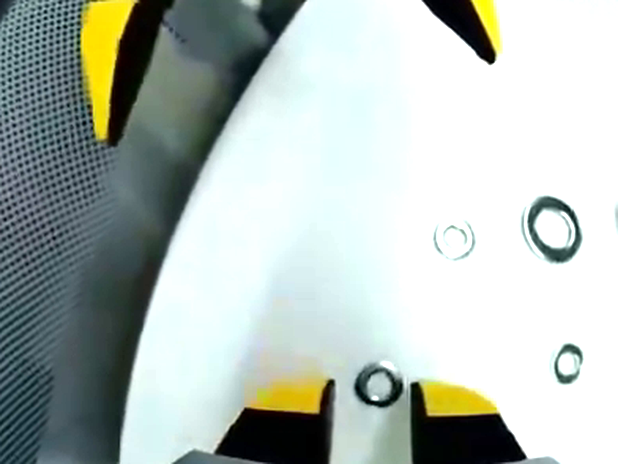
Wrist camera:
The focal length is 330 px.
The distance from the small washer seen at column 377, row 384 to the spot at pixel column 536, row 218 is 11 centimeters.
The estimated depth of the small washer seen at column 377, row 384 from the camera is 12 centimeters.
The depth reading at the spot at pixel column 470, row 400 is 8 centimeters.
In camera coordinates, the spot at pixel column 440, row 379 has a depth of 12 centimeters.
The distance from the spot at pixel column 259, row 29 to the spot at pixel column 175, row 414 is 24 centimeters.
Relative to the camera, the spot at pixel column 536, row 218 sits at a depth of 14 centimeters.
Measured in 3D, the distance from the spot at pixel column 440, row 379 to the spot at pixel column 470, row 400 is 5 centimeters.
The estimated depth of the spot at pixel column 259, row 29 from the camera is 21 centimeters.
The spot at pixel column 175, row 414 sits 13 centimeters from the camera.
